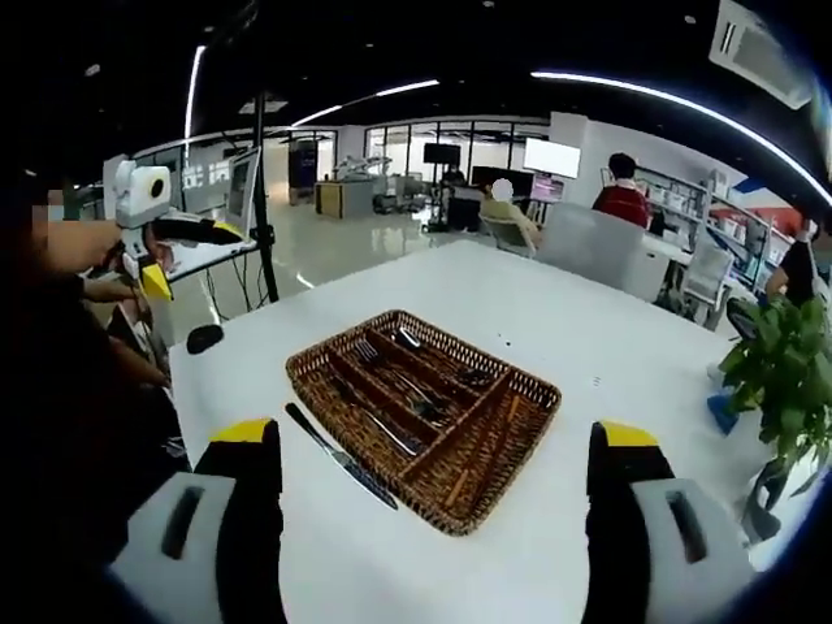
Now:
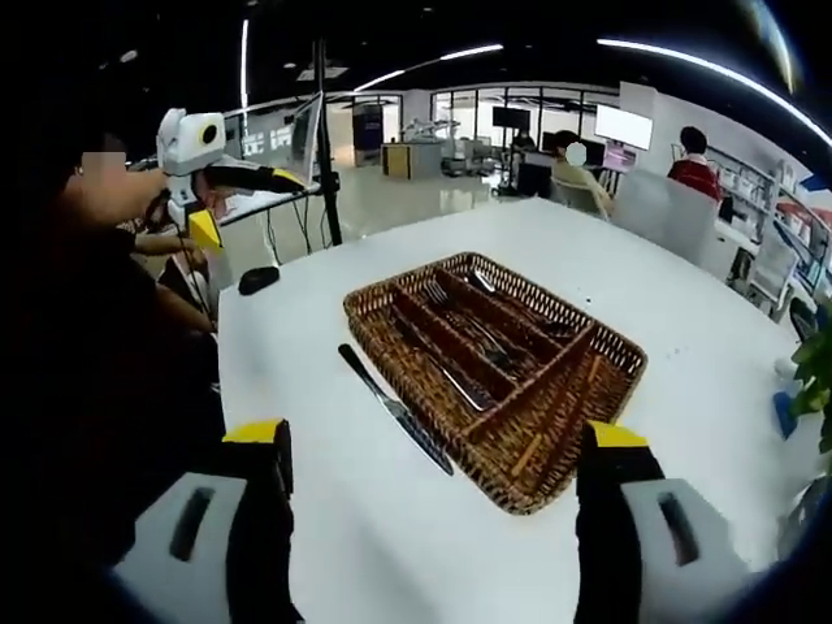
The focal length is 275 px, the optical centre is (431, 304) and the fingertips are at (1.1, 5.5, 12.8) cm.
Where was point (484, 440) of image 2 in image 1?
[419, 478]
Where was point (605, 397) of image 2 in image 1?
[525, 431]
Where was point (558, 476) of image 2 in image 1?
[487, 502]
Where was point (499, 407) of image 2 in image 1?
[427, 452]
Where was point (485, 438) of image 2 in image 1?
[420, 477]
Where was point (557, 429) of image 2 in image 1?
[482, 464]
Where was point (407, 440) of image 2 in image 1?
[355, 484]
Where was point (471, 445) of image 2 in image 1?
[407, 484]
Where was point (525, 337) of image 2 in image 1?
[449, 387]
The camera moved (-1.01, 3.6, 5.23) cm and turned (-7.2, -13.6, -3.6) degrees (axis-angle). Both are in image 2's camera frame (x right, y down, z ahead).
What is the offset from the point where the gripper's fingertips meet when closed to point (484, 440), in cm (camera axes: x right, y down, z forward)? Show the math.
Same point in image 1: (419, 478)
Lens distortion: too large to triangulate
Depth ≈ 24.9 cm
Right of the camera ≈ 5.3 cm
Down from the camera ≈ 13.6 cm
Offset = (right, down, depth) - fingertips = (5.3, 13.6, 24.9) - (1.1, 5.5, 12.8) = (4.2, 8.1, 12.1) cm
Would closing now pinch that exact spot? no
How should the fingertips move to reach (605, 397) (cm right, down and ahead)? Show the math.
Same point in image 1: (525, 431)
Lens distortion: too large to triangulate
Depth ≈ 27.7 cm
Right of the camera ≈ 21.5 cm
Down from the camera ≈ 11.4 cm
Offset = (right, down, depth) - fingertips = (21.5, 11.4, 27.7) - (1.1, 5.5, 12.8) = (20.4, 5.9, 14.9) cm
Would closing now pinch that exact spot? no
